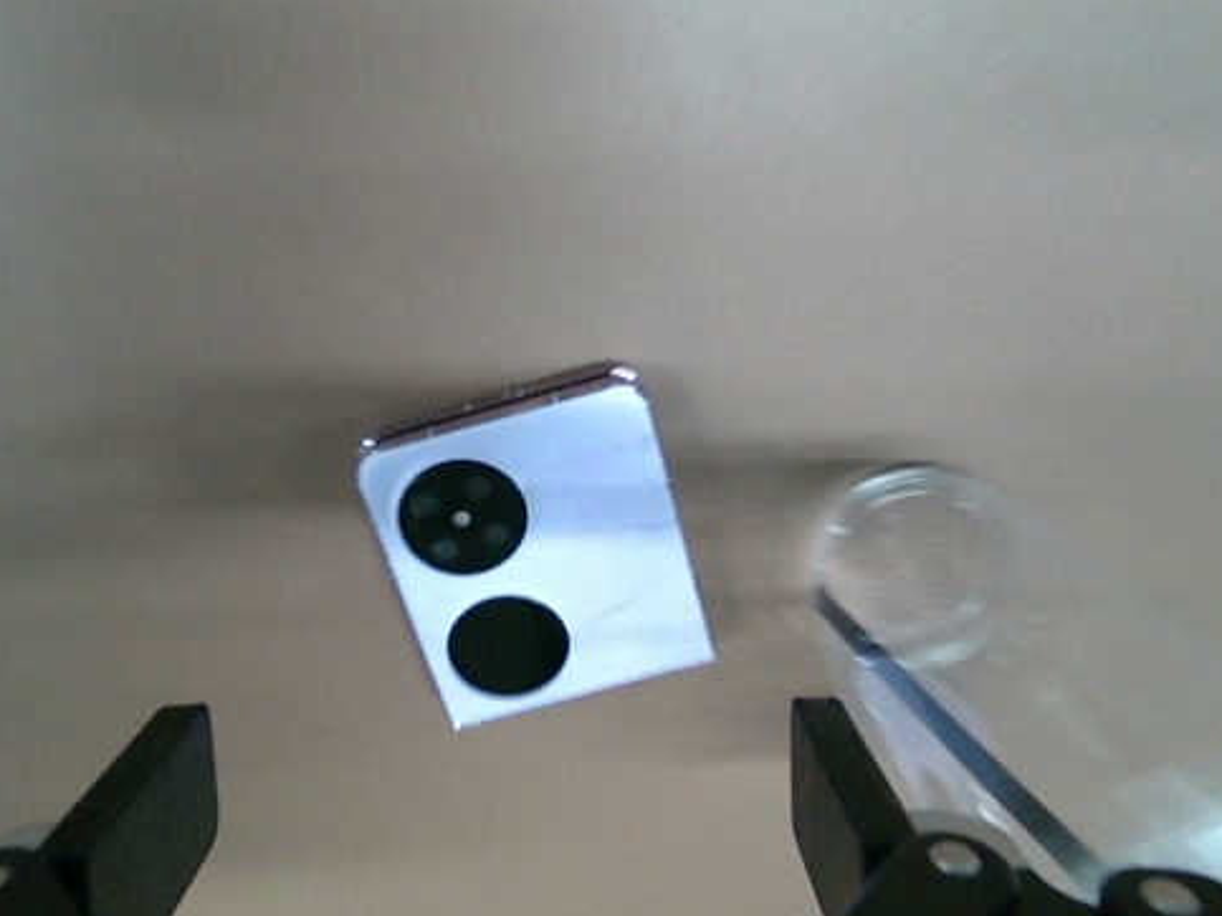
Q1. Can I get the width of the phone at pixel (524, 514)? Reply in plain English.
A1. I'd say 0.075 m.

Q2. Estimate depth: the phone at pixel (524, 514). Reply in plain English.
A2. Looks like 0.249 m.

